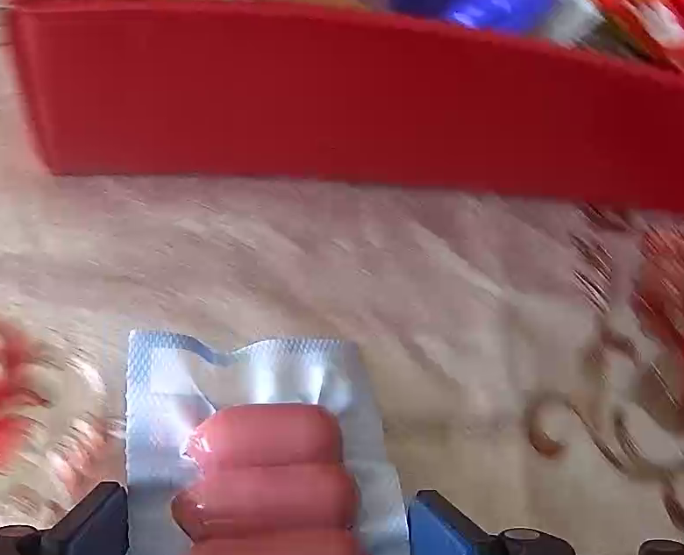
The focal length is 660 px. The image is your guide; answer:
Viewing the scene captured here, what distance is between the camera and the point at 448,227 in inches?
8.76

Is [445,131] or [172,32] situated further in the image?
[445,131]

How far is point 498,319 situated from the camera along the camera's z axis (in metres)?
0.207

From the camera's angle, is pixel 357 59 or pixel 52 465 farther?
pixel 357 59

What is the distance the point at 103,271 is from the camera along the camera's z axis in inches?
7.40

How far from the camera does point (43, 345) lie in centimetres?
17.1

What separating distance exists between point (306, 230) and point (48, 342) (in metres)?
0.087

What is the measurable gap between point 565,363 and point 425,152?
0.268 feet

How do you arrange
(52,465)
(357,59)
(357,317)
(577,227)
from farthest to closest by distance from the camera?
(577,227)
(357,317)
(357,59)
(52,465)

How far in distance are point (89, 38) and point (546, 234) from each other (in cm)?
16.5

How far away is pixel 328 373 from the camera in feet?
0.576

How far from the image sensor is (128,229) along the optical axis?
197 mm

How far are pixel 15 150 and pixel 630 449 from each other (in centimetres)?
22.9

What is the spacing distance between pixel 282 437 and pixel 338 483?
1.8 centimetres

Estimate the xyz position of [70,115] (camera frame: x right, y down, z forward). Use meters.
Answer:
(-0.080, -0.050, 0.181)

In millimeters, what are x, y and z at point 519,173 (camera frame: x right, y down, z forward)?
(62, -37, 224)

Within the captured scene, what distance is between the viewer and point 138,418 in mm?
157

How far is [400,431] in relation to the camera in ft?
0.593

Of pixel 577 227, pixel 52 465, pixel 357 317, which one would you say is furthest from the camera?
pixel 577 227

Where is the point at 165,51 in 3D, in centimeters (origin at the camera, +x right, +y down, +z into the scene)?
(-4.6, -6.2, 16.7)

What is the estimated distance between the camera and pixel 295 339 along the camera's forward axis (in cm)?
18.3

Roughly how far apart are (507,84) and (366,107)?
0.043m

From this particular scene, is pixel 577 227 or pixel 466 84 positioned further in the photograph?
pixel 577 227
